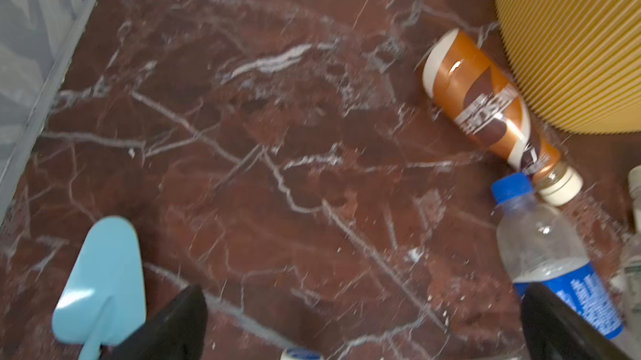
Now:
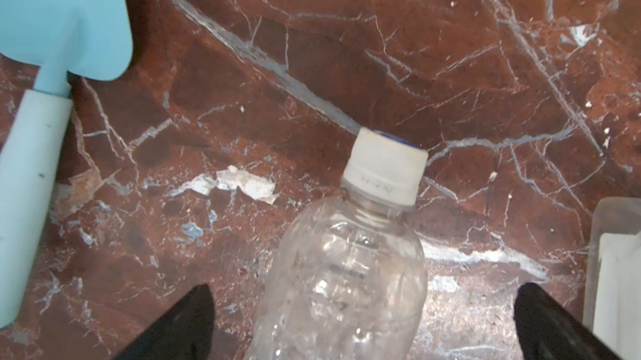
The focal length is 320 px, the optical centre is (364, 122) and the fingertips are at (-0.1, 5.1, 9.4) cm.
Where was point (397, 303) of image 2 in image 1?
out of view
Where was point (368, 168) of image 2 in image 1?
out of view
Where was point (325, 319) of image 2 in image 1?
out of view
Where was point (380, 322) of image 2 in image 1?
out of view
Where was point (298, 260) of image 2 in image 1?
out of view
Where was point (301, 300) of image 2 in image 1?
out of view
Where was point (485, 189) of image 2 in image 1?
out of view
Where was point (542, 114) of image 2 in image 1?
[403, 310]
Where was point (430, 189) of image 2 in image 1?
out of view
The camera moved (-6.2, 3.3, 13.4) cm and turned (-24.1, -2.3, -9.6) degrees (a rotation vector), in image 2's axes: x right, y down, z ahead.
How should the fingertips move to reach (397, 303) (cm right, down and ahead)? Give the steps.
In image 1: out of view, so can't triangulate
Depth ≈ 11.4 cm
Right of the camera ≈ 1.2 cm
Down from the camera ≈ 6.1 cm
Offset = (right, down, depth) - fingertips = (1.2, 6.1, 11.4) - (-0.1, 5.1, 9.4) = (1.3, 1.0, 2.0) cm
Between the fingers? maybe
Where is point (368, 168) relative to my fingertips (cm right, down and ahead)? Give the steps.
In image 1: out of view, so can't triangulate
Depth ≈ 12.0 cm
Right of the camera = (x - centre x) * depth / focal length = (368 - 364) * 12.0 / 320 = 0.1 cm
Down from the camera = (y - centre y) * depth / focal length = (168 - 122) * 12.0 / 320 = 1.7 cm
Offset = (right, down, depth) - fingertips = (0.1, 1.7, 12.0) - (-0.1, 5.1, 9.4) = (0.2, -3.4, 2.6) cm
Between the fingers? no
